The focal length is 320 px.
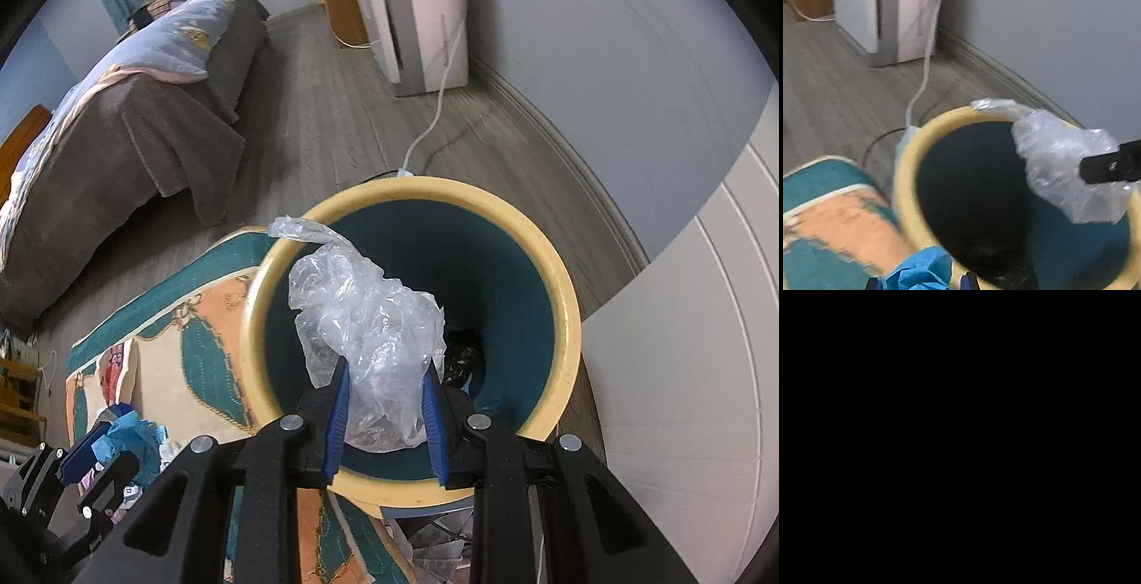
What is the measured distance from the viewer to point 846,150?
2.235 ft

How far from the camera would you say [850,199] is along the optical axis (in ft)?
0.95

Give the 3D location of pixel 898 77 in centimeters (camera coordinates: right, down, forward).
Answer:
(-18.2, -20.4, 94.2)

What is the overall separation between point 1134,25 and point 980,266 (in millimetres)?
539

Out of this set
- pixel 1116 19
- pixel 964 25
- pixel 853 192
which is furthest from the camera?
pixel 964 25

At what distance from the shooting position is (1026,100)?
2.809ft

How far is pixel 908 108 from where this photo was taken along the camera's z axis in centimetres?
84.0

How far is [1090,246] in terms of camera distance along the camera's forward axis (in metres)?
0.37

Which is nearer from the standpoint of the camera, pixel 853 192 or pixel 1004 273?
pixel 853 192

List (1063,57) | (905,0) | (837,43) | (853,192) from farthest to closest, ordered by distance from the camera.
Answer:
1. (837,43)
2. (905,0)
3. (1063,57)
4. (853,192)

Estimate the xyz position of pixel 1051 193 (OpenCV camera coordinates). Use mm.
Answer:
(63, 32, 220)

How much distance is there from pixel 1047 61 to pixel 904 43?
1.485 feet

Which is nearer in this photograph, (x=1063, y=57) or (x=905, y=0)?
(x=1063, y=57)

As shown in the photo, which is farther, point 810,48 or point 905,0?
point 810,48

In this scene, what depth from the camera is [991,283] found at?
0.43 meters

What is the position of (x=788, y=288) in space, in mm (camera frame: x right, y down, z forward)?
(-140, 112, 214)

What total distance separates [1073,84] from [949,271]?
68.9cm

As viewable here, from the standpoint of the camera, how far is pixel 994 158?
0.41 meters

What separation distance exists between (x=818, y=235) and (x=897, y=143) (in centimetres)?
46.9

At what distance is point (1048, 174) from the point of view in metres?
0.22

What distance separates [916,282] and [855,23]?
1018 millimetres

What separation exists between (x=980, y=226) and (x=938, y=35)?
802mm

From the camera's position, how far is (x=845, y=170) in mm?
326
